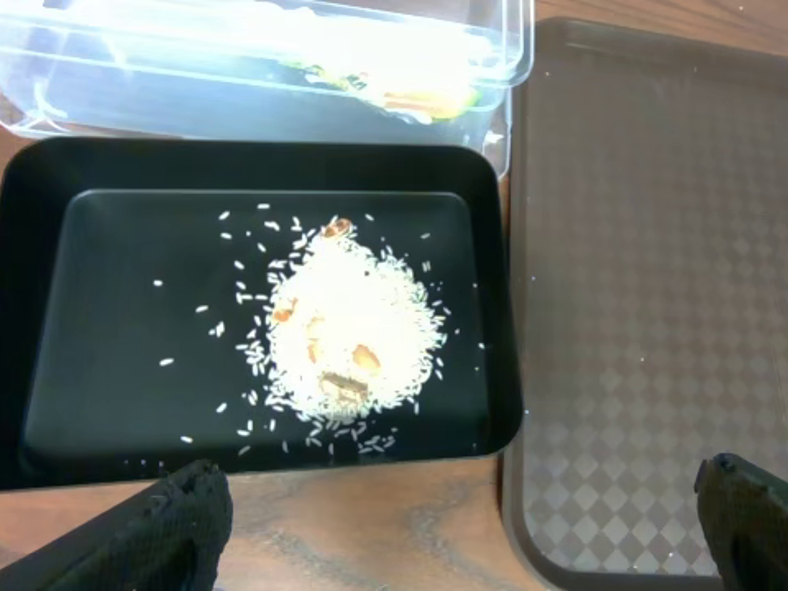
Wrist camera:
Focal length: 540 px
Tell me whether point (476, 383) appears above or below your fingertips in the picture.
Above.
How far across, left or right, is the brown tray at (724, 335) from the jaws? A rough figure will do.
179 mm to the right.
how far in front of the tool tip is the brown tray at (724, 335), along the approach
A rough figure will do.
Around 241 mm.
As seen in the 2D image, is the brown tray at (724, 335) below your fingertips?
No.
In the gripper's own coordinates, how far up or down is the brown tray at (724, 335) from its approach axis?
110 mm down.
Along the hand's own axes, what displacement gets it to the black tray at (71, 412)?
208 mm to the left, 108 mm down, 155 mm forward.
